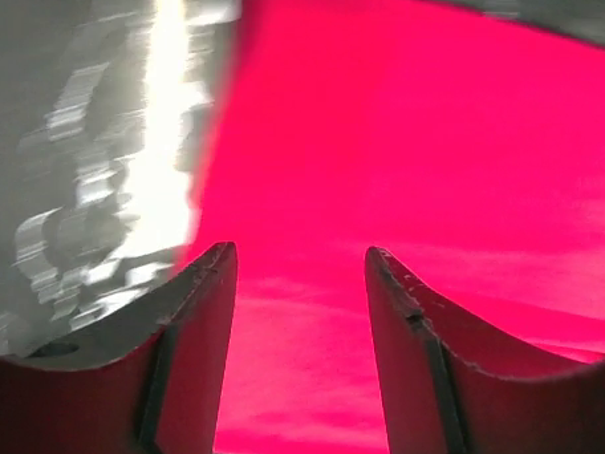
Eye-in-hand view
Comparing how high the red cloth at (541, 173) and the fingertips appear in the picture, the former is higher.
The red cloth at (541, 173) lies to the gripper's right.
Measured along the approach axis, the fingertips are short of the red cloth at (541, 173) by 2 inches.
